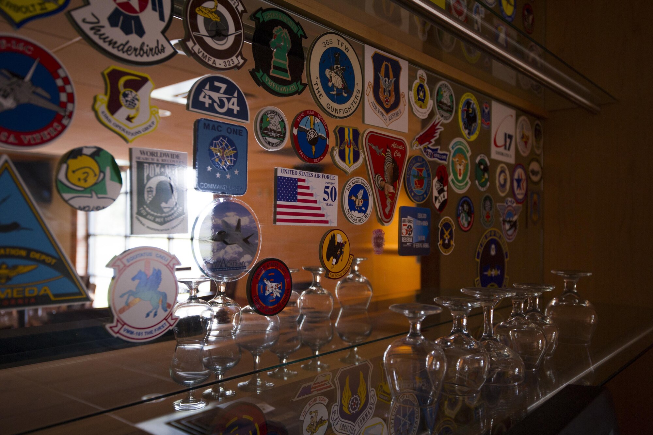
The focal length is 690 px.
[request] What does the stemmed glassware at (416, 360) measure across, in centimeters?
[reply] About 7.6 cm across.
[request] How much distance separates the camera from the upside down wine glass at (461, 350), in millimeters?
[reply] About 899 mm from the camera.
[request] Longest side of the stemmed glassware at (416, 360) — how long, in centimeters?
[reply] It's 15.4 cm long.
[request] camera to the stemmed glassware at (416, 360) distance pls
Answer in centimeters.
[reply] The depth is 84.5 cm.
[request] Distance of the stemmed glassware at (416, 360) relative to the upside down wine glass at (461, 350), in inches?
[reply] That's roughly 3.4 in.
